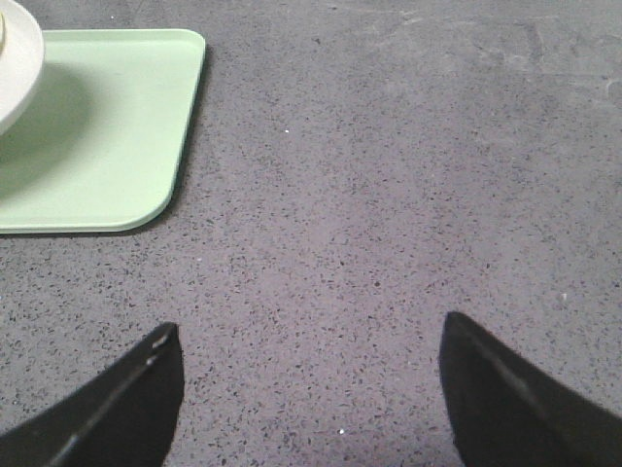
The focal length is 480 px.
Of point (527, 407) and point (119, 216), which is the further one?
point (119, 216)

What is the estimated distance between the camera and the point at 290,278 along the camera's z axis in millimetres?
306

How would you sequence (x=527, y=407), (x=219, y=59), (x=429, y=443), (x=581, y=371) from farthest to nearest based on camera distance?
(x=219, y=59)
(x=581, y=371)
(x=429, y=443)
(x=527, y=407)

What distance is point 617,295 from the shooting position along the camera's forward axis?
0.294 metres

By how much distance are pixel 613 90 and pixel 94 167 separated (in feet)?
1.480

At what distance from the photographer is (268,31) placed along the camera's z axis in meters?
0.517

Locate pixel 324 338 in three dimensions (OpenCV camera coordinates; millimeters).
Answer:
(9, 67, 278)

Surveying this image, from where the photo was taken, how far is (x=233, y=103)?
43.1 cm

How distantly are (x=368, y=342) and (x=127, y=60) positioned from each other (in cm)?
37.0

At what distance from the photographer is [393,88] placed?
1.457 feet

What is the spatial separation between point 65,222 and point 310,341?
187mm

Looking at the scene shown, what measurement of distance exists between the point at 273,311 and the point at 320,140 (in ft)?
0.538

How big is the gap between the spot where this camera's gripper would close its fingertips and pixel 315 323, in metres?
0.170

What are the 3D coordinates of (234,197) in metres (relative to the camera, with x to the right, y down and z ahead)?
(-0.054, -0.018, 0.353)

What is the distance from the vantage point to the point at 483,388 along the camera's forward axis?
0.091m

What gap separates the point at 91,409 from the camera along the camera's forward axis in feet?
0.252

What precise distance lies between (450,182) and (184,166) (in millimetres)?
205

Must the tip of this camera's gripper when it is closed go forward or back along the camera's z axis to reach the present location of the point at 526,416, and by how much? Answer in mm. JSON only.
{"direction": "back", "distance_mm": 42}

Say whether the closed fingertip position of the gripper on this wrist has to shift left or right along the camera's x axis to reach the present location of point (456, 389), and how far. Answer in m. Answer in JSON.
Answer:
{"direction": "right", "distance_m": 0.029}

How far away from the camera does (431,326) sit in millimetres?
282

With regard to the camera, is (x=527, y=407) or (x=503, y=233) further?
(x=503, y=233)

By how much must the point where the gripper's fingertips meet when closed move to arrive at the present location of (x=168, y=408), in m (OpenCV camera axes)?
(-0.032, 0.007, -0.016)

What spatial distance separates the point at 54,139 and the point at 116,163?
64mm

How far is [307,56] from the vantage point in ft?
1.583

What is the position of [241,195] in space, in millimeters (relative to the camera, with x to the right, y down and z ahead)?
(-49, -20, 355)

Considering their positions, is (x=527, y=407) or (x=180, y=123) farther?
(x=180, y=123)

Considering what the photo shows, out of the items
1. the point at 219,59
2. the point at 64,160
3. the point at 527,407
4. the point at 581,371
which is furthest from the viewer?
the point at 219,59
